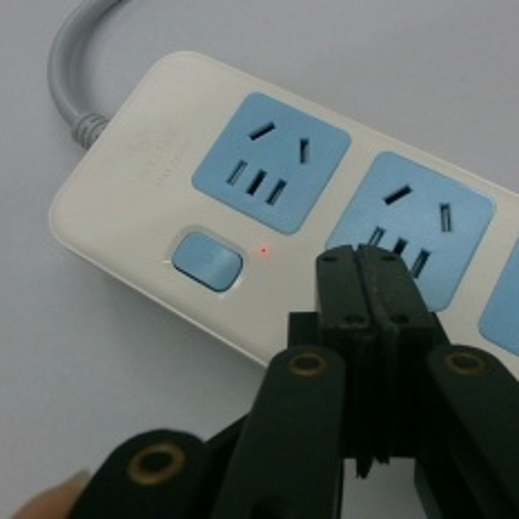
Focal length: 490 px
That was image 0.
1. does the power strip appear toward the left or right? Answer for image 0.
right
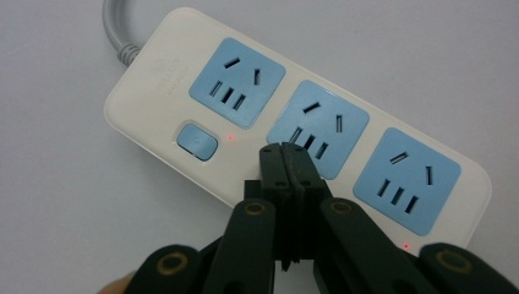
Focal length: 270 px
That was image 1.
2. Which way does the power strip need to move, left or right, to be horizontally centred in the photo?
right
